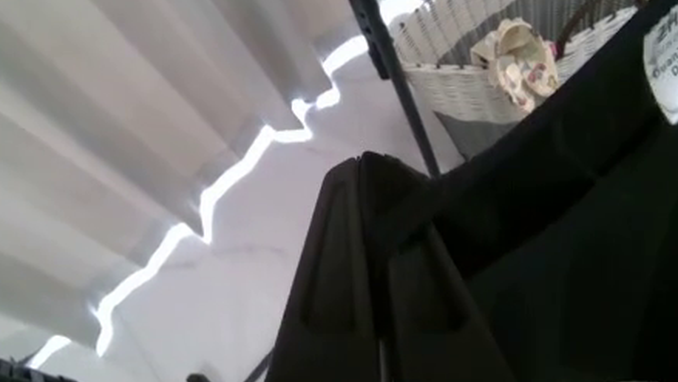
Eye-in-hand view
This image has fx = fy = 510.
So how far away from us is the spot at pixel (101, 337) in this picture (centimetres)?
135.1 centimetres.
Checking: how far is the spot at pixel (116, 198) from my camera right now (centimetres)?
131.5 centimetres.
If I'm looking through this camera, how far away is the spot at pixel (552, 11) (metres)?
1.067 metres.
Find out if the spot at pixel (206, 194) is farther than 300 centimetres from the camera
No.
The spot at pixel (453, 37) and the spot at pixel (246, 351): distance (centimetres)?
84.5 centimetres.
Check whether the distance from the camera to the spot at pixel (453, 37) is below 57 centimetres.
No.
